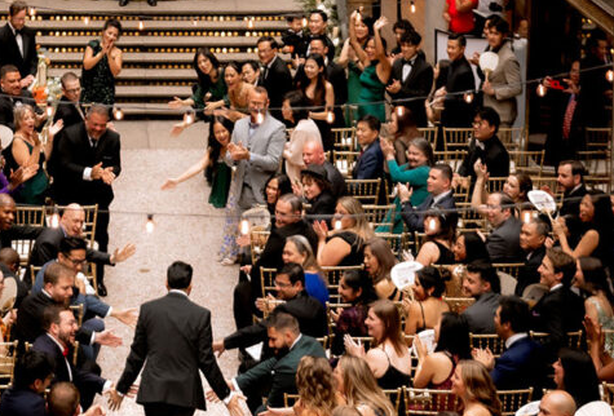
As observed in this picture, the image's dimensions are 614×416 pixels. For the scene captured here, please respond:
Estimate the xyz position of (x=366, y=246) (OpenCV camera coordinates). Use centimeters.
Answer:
(41, 27, 1256)

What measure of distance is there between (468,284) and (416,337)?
2.09 ft

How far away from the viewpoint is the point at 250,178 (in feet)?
48.8

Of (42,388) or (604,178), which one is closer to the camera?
(42,388)

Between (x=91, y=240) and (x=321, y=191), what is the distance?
222 cm

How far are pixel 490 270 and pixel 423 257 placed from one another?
43.2 inches

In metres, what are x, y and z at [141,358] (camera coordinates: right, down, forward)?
(-1.02, 0.93, 11.04)

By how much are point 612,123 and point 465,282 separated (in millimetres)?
5011

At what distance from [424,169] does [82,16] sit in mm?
7965

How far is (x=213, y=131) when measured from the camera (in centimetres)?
1545

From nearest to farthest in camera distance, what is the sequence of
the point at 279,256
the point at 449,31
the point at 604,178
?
the point at 279,256 < the point at 604,178 < the point at 449,31

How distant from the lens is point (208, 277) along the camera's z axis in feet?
51.1

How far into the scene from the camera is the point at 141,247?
53.1 ft

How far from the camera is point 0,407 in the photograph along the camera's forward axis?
1005 cm

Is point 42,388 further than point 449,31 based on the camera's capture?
No

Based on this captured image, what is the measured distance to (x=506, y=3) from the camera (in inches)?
794

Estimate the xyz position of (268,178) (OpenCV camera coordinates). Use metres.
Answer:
(-0.32, -0.24, 14.79)

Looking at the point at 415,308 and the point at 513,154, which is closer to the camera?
the point at 415,308

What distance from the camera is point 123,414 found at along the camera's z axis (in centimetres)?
1304

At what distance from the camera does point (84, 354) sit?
11499 mm

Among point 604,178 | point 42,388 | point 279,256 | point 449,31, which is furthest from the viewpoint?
point 449,31

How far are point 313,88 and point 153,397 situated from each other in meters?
5.94

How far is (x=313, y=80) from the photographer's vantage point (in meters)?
16.3
